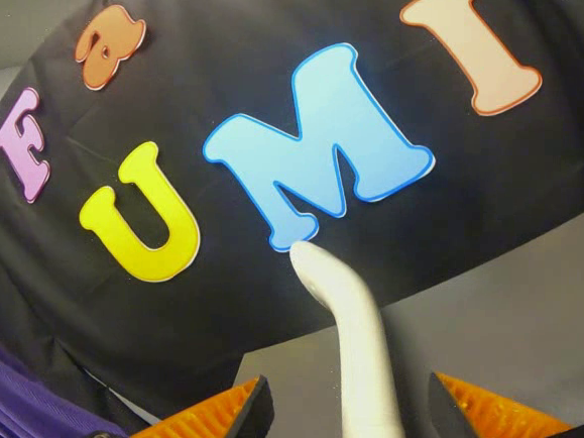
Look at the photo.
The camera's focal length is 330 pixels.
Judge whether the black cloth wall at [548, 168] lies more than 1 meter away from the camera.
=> No.
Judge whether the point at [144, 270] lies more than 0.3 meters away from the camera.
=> Yes.
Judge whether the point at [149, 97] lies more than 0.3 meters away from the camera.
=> Yes.
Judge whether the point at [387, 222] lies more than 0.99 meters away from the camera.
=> No.
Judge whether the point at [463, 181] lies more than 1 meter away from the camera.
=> No.
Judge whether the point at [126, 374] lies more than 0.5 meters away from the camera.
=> Yes.
